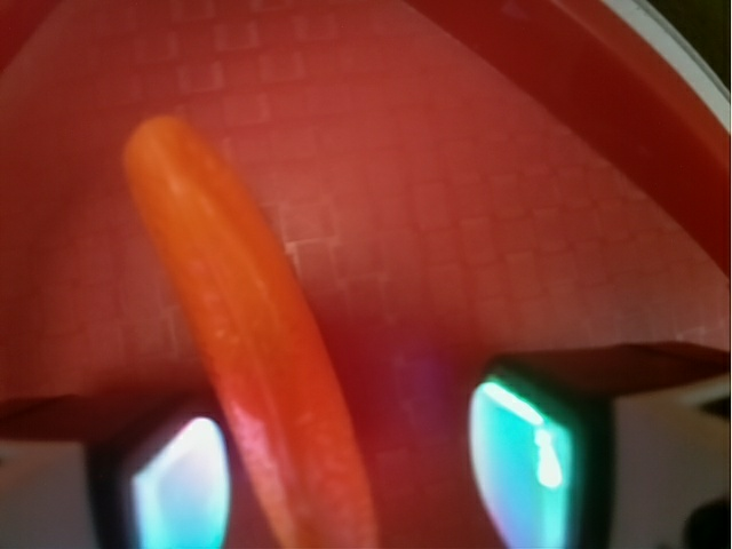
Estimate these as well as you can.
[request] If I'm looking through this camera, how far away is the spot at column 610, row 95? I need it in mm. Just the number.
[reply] 71
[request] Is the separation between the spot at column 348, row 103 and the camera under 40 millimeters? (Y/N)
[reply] N
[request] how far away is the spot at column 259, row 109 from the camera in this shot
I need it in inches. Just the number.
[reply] 2.9
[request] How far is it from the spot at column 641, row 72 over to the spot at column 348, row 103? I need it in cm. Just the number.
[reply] 5.7
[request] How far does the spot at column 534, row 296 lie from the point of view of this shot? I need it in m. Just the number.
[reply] 0.077
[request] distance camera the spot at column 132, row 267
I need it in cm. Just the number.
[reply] 6.9
